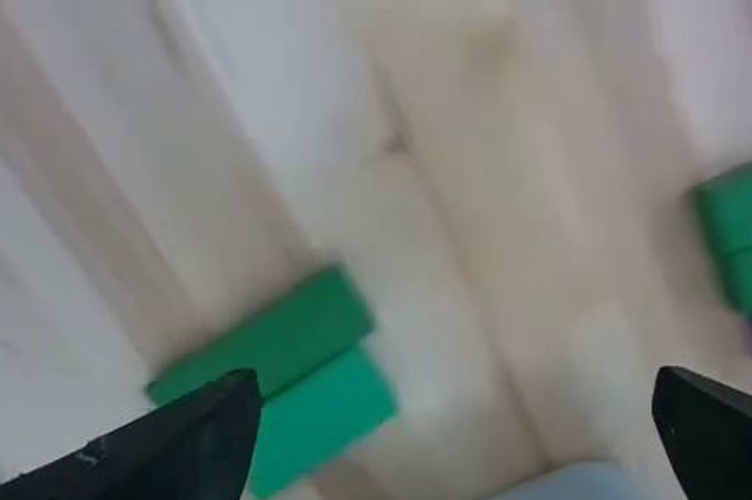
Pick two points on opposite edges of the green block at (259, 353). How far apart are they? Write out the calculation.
Real span ~ 2.5 cm
Endpoints: (241, 325), (282, 388)
Span in pixels = sqrt((282 - 241)**2 + (388 - 325)**2) = 75 px
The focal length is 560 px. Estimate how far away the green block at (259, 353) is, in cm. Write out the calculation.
Depth = focal length * real span / span in pixels = 560 * 2.5 / 75 = 18.7 cm
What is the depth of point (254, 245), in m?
0.185
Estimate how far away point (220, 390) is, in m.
0.093
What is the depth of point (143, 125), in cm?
17.2
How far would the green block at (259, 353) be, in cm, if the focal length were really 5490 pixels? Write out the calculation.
Depth = focal length * real span / span in pixels = 5490 * 2.5 / 75 = 183.0 cm
